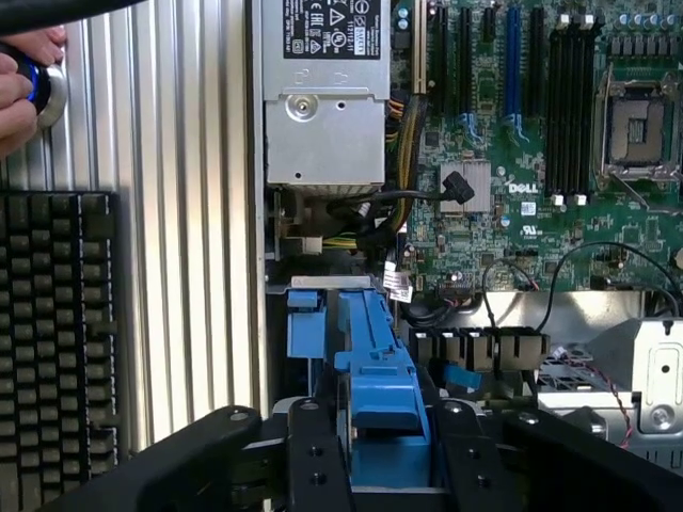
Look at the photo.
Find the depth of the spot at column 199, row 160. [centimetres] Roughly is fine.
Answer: ~39 centimetres
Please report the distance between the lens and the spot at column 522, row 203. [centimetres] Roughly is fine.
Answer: ~38 centimetres
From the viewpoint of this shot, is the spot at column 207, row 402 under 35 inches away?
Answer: Yes
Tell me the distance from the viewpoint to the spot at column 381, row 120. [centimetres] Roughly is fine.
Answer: ~22 centimetres
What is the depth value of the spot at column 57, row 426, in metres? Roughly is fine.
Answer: ~0.37 metres
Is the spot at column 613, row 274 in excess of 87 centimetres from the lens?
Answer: No
